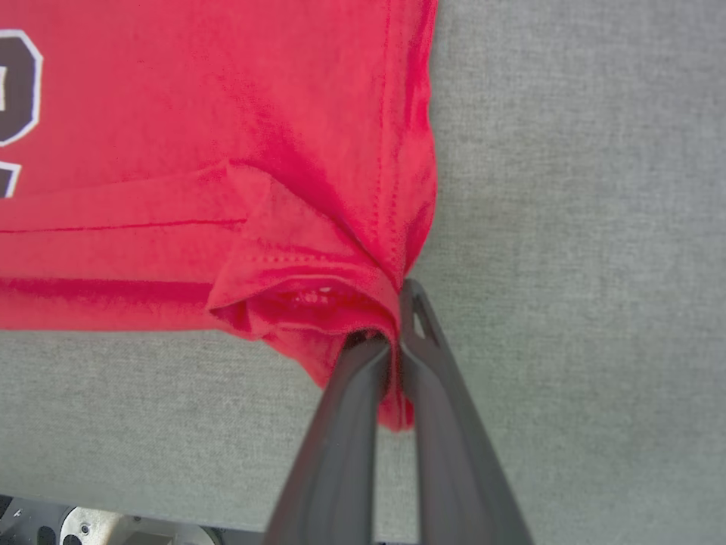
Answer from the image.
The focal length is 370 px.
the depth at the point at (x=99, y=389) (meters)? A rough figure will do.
around 0.15 m
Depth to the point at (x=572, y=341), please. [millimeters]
around 130 mm
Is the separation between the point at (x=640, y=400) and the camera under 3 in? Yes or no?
no
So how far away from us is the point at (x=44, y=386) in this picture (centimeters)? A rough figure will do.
around 16 cm
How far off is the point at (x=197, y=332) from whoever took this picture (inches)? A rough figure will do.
around 6 in
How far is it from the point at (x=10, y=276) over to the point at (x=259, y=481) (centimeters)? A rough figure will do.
around 12 cm
